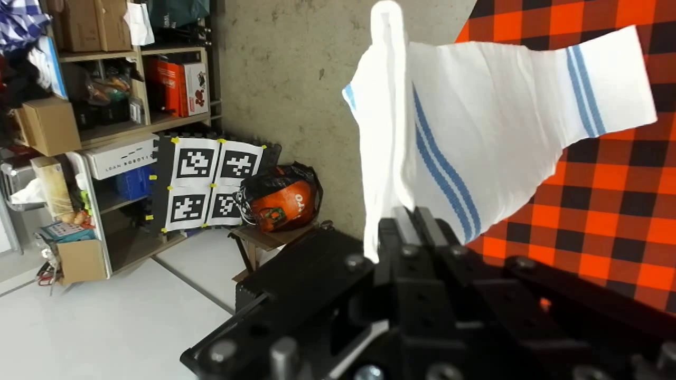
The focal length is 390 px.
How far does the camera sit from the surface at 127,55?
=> 174.2 cm.
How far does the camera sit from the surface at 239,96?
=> 211.1 cm.
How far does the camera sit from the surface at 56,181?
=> 165.4 cm.
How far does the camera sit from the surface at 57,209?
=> 171.5 cm.
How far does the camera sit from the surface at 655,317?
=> 9.7 cm.
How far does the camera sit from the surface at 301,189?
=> 190.6 cm.
